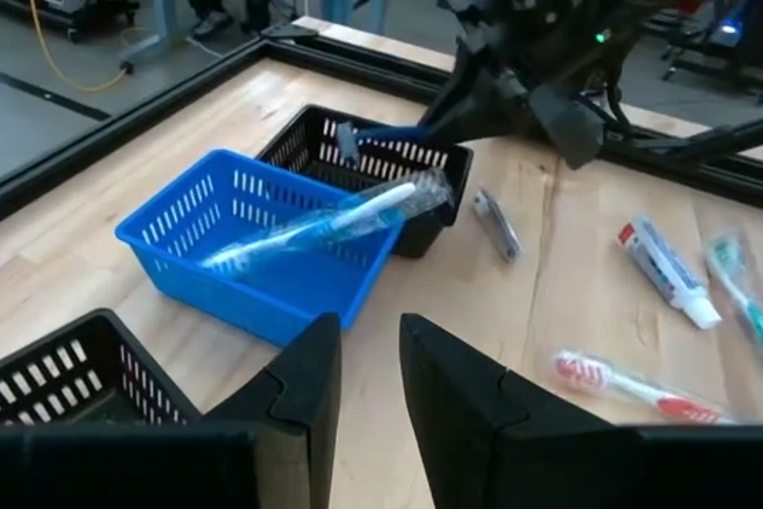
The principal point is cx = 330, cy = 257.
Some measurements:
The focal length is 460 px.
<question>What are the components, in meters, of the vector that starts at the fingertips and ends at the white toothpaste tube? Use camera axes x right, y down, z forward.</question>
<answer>[0.253, -0.017, 0.258]</answer>
